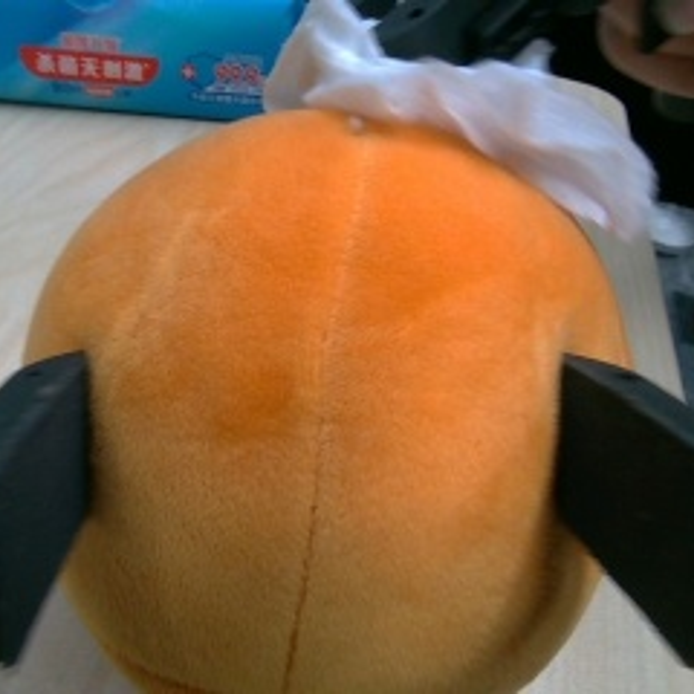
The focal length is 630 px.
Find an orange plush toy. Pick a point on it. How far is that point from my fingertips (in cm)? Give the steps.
Where the fingertips would meet: at (316, 388), depth ~ 11.4 cm
Orange plush toy: at (325, 296), depth ~ 8.2 cm
Ahead = object depth - fingertip depth = 8.2 - 11.4 = -3.2 cm
Right of the fingertips ~ -0.2 cm
Down from the fingertips ~ -1.4 cm
Straight-line distance = sqrt(ahead**2 + right**2 + down**2) = sqrt((-3.2)**2 + (-0.2)**2 + (-1.4)**2) = 3.5 cm
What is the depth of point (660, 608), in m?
0.07
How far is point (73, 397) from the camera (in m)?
0.08
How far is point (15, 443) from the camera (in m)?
0.06
